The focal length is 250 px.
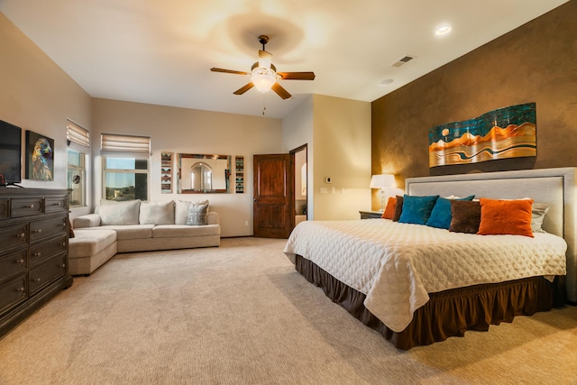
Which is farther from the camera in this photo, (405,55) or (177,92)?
(177,92)

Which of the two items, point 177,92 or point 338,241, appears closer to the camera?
point 338,241

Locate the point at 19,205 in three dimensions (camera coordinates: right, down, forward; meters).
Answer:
(-2.29, 0.11, 2.10)

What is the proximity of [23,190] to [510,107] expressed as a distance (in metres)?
5.07

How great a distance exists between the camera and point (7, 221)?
6.42 ft

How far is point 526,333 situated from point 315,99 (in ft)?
14.1

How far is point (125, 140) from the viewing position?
5.30m

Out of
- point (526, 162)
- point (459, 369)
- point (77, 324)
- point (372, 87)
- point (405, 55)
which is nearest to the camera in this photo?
point (459, 369)

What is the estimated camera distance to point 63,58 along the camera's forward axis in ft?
11.7

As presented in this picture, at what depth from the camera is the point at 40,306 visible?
7.58 ft

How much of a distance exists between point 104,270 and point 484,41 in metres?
5.94

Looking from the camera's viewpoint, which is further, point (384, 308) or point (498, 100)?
point (498, 100)

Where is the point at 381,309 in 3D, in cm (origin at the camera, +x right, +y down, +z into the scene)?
(65, 82, 173)

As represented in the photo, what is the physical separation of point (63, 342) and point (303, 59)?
4001mm

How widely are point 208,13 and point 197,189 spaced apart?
12.7 feet

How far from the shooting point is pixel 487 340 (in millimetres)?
1810

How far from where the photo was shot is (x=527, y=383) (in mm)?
1395

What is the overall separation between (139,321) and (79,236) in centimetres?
219

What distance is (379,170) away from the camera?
196 inches

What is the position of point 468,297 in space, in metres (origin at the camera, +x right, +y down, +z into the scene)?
(1.42, 0.84, 1.95)

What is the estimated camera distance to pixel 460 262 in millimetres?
1882

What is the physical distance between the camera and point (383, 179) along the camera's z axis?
4395mm

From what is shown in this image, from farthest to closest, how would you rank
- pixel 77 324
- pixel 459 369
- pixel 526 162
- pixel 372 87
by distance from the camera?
pixel 372 87 > pixel 526 162 > pixel 77 324 > pixel 459 369
